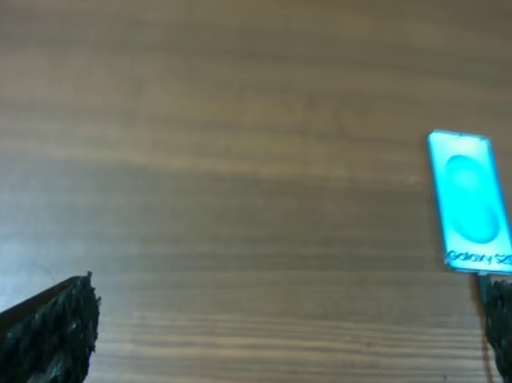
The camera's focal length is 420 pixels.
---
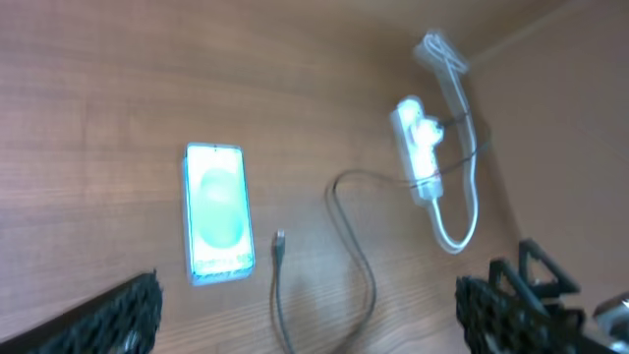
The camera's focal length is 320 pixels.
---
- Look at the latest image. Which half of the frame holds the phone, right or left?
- Left.
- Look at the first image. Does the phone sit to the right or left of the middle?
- Right.
